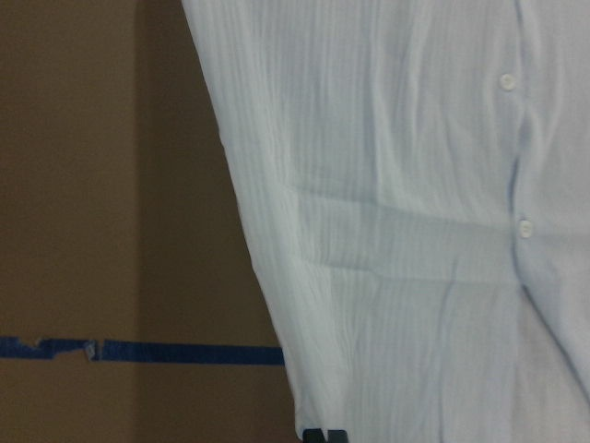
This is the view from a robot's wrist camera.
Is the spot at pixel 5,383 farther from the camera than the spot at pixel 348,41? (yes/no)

no

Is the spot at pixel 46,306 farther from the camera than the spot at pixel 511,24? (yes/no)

no

